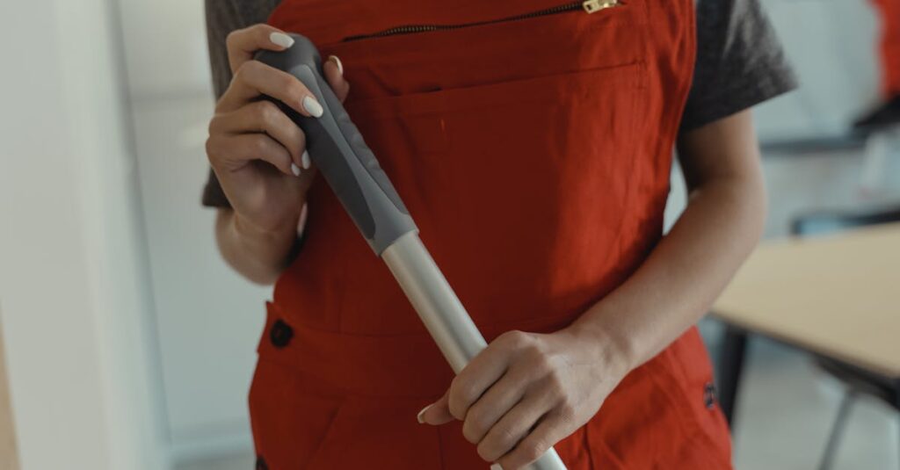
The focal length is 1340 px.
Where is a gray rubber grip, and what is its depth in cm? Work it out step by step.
Pixel: (342, 151)
Opposite edges: (286, 50), (392, 242)
Span in pixels = √((392 - 286)² + (242 - 50)²) = 219 px
True span ≈ 16.4 cm
Depth = focal length · true span / span in pixels = 1340 · 16.4 / 219 = 100.3 cm
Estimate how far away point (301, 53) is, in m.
1.019
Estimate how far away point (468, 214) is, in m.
1.066
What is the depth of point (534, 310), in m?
1.078
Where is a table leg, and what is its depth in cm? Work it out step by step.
Pixel: (731, 369)
Opposite edges: (728, 425), (735, 326)
Span in pixels = √((735 - 728)² + (425 - 326)²) = 99 px
True span ≈ 16.1 cm
Depth = focal length · true span / span in pixels = 1340 · 16.1 / 99 = 217.9 cm
